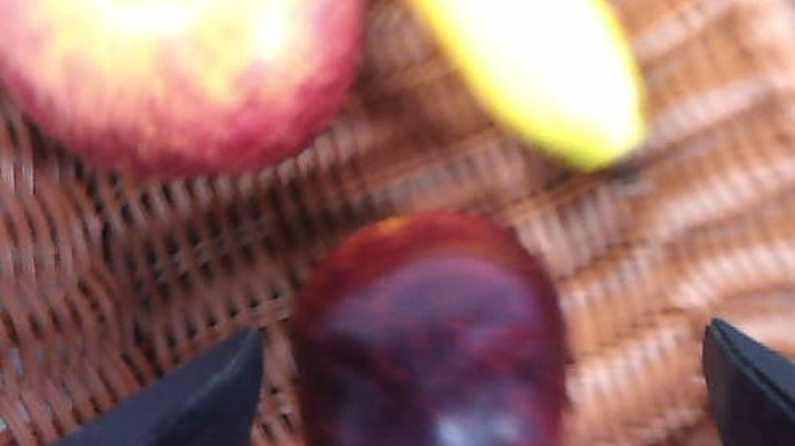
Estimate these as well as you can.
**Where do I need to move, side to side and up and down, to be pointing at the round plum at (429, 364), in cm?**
left by 1.1 cm and down by 0.6 cm

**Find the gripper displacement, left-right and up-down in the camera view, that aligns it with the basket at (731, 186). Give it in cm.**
right by 5.7 cm and up by 0.7 cm

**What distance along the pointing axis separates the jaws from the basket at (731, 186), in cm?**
5.5 cm

